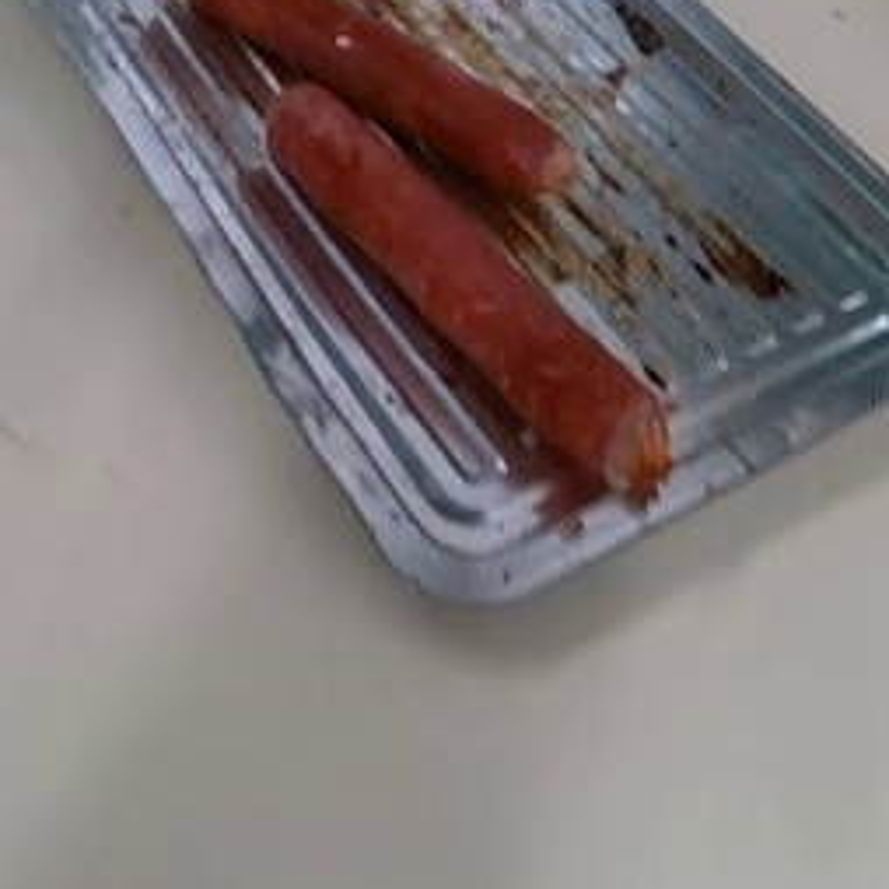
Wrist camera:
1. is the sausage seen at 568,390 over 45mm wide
no
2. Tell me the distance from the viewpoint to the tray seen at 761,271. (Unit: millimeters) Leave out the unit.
287
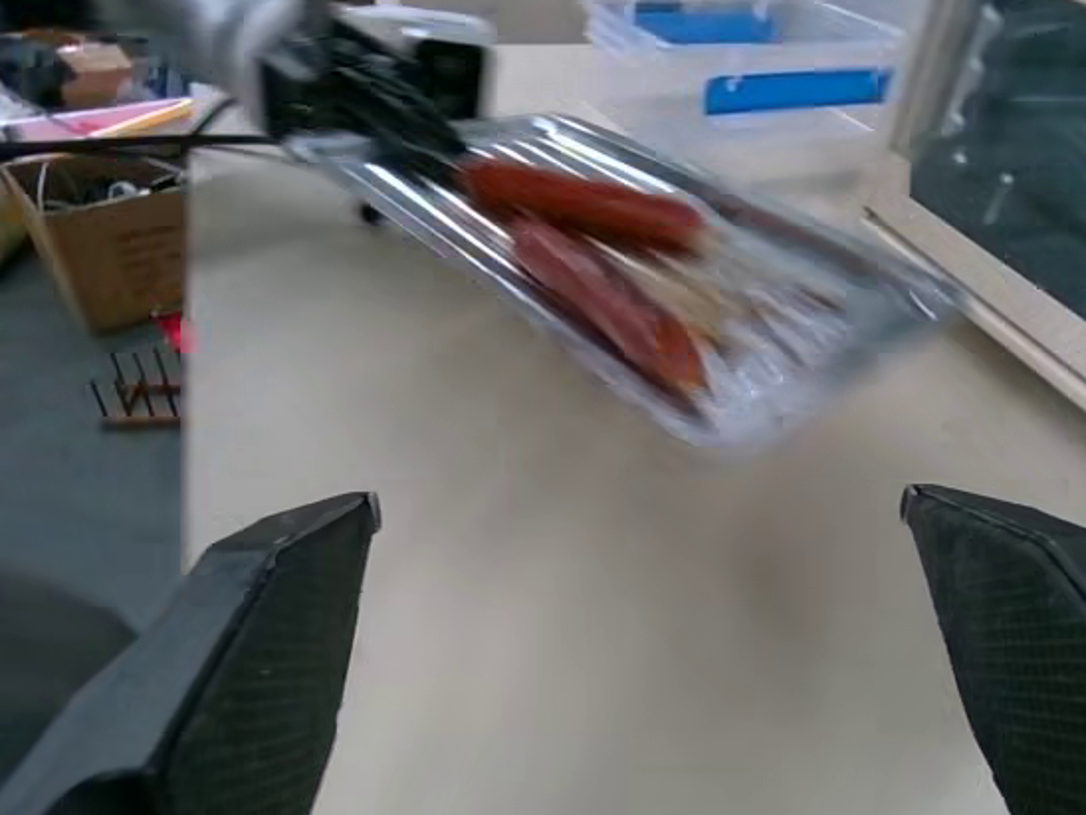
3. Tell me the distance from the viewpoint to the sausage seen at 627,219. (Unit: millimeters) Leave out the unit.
267
